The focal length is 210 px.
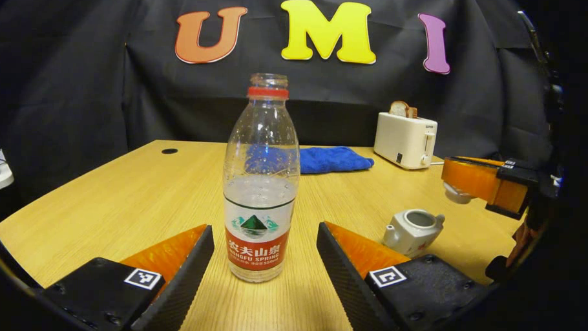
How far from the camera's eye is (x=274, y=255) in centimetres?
16.1

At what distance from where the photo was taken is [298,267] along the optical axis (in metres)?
0.20

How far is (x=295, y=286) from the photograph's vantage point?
6.87 inches

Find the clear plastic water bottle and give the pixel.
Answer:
(261, 183)

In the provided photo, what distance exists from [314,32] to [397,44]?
32.6 centimetres

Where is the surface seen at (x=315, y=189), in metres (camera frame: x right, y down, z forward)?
(0.041, 0.051, 0.391)

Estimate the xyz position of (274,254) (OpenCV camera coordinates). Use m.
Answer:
(-0.014, 0.086, 0.160)

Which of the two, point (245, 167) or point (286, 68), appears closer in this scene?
point (245, 167)

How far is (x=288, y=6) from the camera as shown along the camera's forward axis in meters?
0.48

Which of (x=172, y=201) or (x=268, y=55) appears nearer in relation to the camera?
(x=172, y=201)

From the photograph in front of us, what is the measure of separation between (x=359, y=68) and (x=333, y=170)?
1.360 feet

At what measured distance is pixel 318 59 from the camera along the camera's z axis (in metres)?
0.57

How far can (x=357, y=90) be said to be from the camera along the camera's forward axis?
2.043 ft

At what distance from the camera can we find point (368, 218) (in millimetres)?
296

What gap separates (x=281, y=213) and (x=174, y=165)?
412 millimetres

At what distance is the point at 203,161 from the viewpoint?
492 millimetres

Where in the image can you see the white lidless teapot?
(411, 229)

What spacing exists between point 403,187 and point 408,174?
98 millimetres
